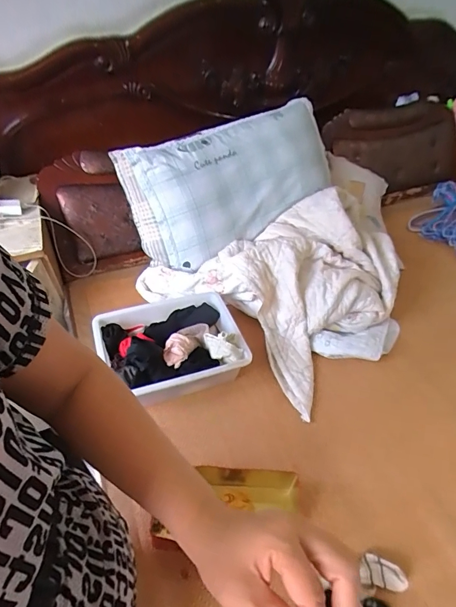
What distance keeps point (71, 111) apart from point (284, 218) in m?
0.75

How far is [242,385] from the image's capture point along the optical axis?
40.41 inches

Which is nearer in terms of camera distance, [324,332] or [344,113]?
[324,332]

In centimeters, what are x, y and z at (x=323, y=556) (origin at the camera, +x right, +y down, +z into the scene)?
(6.5, 17.3, 26.0)

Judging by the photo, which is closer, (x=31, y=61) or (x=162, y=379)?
(x=162, y=379)

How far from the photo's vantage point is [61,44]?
114.4 centimetres

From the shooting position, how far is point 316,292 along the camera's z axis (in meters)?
1.08

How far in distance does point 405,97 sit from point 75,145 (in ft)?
4.34

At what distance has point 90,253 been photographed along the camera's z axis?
4.126 feet

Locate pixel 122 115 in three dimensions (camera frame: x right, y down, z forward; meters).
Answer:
(-0.344, -0.616, 1.249)

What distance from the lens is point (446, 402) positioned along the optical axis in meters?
1.00

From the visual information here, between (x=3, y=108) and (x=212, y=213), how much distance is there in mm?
736

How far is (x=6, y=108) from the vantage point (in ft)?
3.95

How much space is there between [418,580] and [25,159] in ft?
4.99

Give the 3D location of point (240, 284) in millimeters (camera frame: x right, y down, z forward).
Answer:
(35, -54, 1101)

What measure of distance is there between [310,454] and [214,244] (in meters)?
0.67

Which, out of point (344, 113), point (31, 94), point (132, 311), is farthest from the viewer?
point (344, 113)

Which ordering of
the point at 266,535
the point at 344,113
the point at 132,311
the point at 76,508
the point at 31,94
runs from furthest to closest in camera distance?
the point at 344,113 > the point at 31,94 > the point at 132,311 > the point at 76,508 > the point at 266,535

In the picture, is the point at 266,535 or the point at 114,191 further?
the point at 114,191

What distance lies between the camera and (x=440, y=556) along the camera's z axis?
762 mm

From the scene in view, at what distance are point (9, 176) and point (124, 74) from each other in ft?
1.63

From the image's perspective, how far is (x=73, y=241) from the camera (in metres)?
1.23

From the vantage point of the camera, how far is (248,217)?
1229 millimetres
